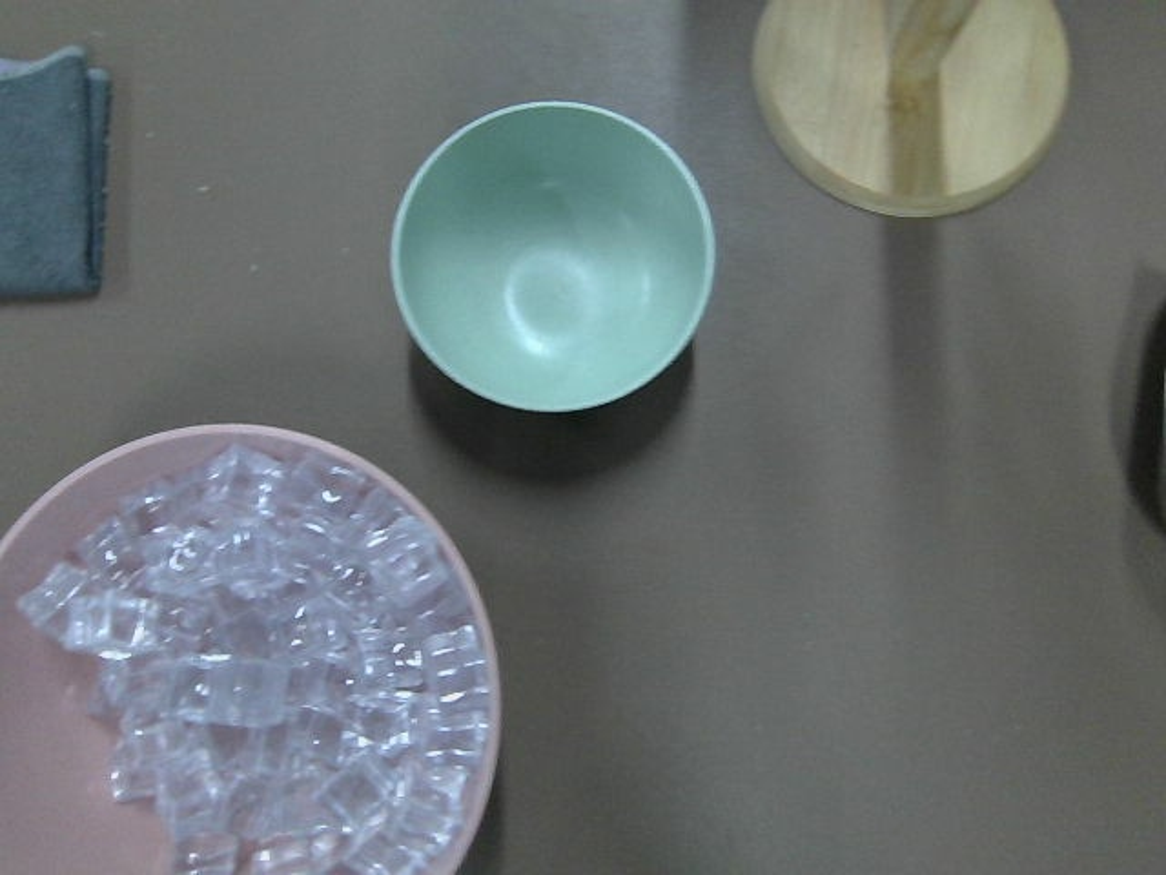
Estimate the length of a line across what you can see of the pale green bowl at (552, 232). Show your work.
Real size ≈ 13.4 cm
Edges: (392, 257), (713, 257)
Size in the image = 713 − 392 = 321 px
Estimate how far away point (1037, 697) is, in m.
0.371
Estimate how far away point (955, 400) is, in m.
0.391
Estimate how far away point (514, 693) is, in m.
0.381
